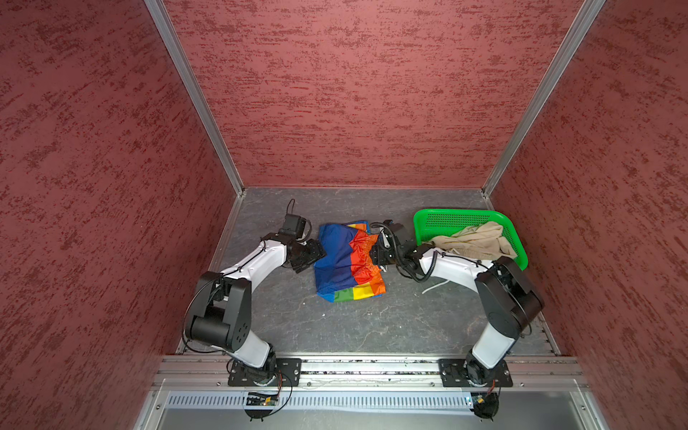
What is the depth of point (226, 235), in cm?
111.5
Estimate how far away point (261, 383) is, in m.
0.71
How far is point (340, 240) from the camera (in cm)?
100.0
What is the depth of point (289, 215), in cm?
75.3
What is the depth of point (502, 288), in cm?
48.3
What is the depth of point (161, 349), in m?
0.77
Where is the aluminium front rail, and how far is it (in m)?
(173, 371), 0.761 m
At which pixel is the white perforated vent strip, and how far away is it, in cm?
(299, 401), 71.3 cm
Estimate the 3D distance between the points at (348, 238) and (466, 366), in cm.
54.9
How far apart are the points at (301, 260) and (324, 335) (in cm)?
25.3
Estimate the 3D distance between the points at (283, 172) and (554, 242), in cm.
109.0
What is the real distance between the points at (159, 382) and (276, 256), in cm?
54.4
